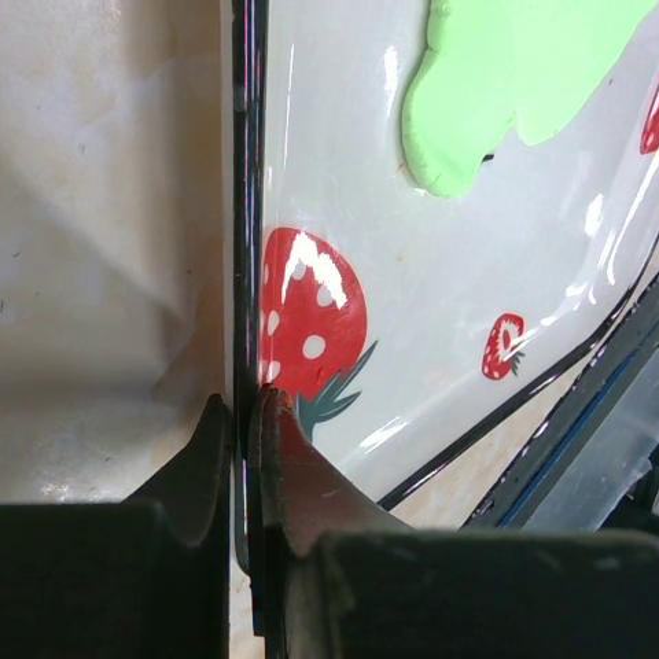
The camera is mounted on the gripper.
How far to the left or right of where the gripper is pointing is the white strawberry-print tray near (437,298)? Answer in a sentence.
Answer: The side-to-side move that centers the gripper on the white strawberry-print tray near (437,298) is 2.5 inches to the right.
remaining gripper advance to the white strawberry-print tray near (437,298)? Answer in a sentence.
Answer: The axial distance from the jaws to the white strawberry-print tray near (437,298) is 2.2 inches.
